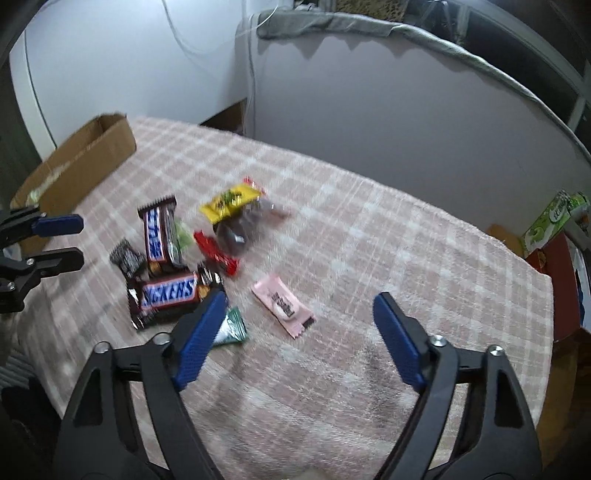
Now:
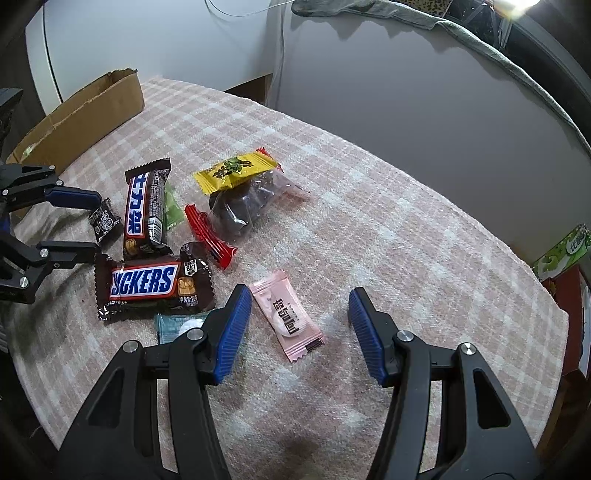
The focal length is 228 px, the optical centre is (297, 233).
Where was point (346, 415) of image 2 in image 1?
[342, 377]
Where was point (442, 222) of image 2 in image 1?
[405, 216]
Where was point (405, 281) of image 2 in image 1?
[375, 268]
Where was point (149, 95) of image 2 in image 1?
[139, 136]
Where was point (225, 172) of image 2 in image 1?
[224, 204]
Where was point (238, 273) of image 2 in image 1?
[243, 278]
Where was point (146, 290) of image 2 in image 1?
[174, 298]
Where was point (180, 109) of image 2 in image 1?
[170, 149]
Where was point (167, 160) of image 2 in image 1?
[173, 197]
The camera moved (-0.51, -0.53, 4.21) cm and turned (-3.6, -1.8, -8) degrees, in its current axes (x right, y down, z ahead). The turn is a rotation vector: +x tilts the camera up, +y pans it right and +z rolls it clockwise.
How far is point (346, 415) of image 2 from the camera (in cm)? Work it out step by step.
In image 1: (342, 377)
Lens distortion: too large to triangulate
Depth ≈ 8.9 cm
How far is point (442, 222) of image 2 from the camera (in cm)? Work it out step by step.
In image 1: (405, 216)
Lens distortion: too large to triangulate
Depth ≈ 16.4 cm
